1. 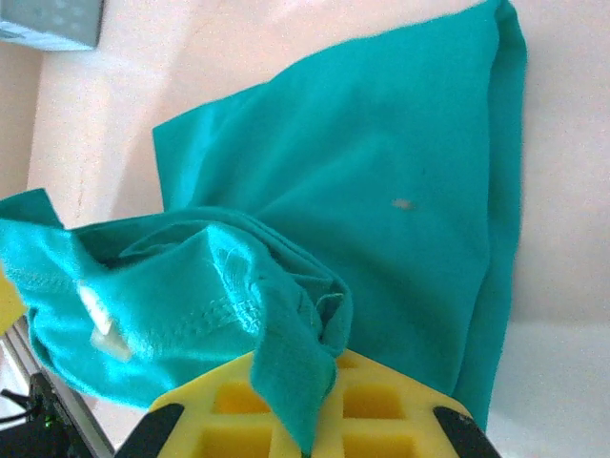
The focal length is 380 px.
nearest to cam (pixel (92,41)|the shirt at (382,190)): shirt at (382,190)
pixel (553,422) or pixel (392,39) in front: pixel (553,422)
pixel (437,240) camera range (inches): 5.6
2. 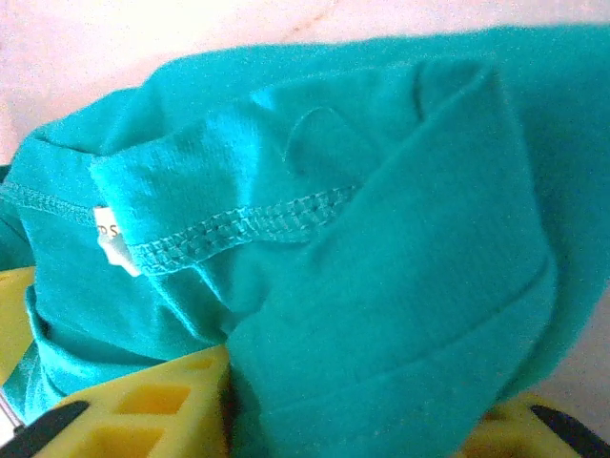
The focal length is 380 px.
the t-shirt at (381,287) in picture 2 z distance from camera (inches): 2.1
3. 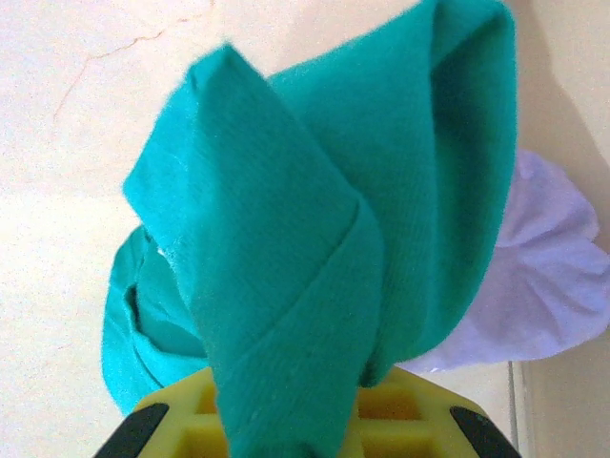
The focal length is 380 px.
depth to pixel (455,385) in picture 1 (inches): 5.4
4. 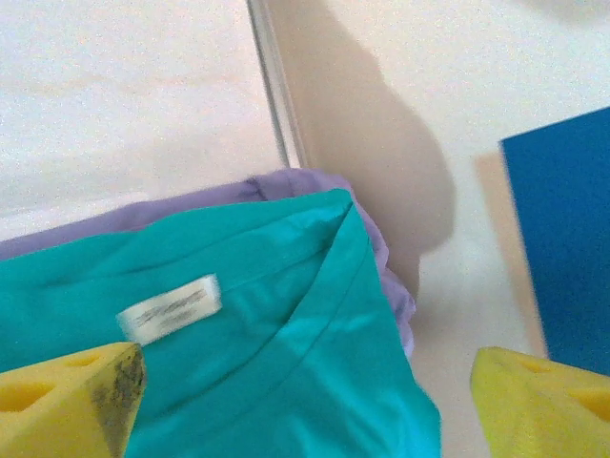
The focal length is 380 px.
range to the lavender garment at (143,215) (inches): 7.7
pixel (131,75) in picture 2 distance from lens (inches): 5.1
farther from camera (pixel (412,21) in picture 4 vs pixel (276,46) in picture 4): pixel (276,46) in picture 4
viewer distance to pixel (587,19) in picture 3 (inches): 11.3
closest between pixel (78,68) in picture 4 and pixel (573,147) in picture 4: pixel (573,147) in picture 4
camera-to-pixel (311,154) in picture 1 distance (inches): 7.1
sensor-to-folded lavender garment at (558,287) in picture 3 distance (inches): 9.7
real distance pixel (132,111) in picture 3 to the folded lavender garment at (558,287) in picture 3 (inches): 12.5
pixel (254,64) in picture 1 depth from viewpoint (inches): 9.2
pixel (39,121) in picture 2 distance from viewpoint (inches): 7.5
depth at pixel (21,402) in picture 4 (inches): 2.9
